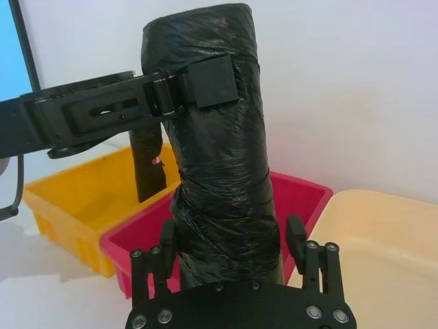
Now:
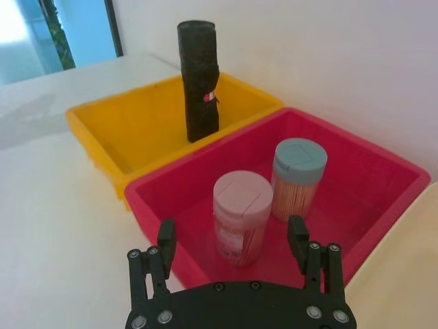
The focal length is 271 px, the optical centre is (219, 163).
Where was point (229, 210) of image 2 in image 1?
hidden
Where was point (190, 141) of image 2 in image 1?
[141, 201]
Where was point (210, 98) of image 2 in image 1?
[157, 161]
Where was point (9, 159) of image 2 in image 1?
out of view
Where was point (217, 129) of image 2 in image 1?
[165, 187]
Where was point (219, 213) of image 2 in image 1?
hidden
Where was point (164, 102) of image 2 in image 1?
[112, 172]
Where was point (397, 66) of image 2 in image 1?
[292, 121]
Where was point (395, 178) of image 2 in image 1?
[311, 197]
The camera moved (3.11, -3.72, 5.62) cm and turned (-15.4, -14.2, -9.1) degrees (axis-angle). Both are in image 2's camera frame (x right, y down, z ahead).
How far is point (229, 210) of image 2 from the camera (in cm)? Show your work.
Match in image 1: hidden, so can't triangulate
Depth by eye ≈ 21.1 cm
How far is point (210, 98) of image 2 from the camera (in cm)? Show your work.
Match in image 1: (157, 161)
Lens distortion: small
Without the rotation = (157, 161) rotated by (15.4, 14.2, 9.1) degrees = (231, 82)
Disparity in x = 231 − 210 = 21 px
Pixels from centre = 231 − 219 = 12 px
Depth = (focal length × move right − pixels from centre × move ahead) / disparity = (271 × 3.11 − 12 × 5.62) / 21 = (842.81 − 67.44) / 21 = 775.37 / 21 = 36.9 cm
